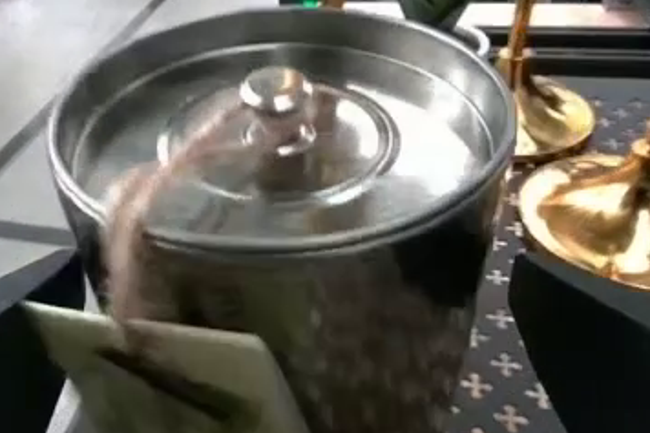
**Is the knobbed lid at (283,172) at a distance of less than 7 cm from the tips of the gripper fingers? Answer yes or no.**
Yes

